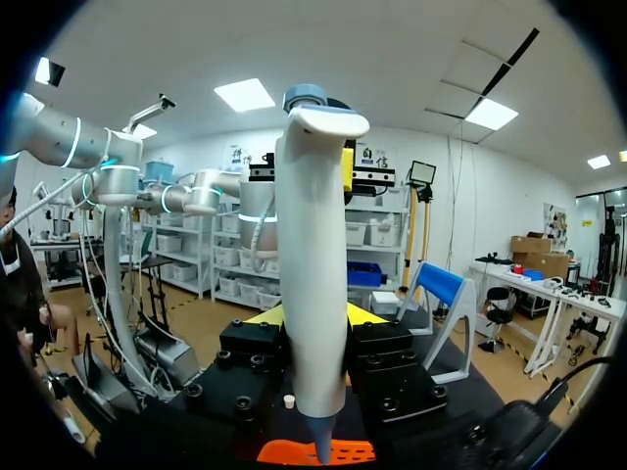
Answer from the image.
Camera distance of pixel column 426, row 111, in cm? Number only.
201
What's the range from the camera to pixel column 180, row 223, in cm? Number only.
275
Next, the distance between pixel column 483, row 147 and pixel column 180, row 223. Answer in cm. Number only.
505
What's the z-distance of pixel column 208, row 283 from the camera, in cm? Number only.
265
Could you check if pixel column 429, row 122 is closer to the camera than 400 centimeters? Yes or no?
Yes.
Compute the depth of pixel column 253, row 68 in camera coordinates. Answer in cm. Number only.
153
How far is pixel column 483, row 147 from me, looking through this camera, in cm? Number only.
238
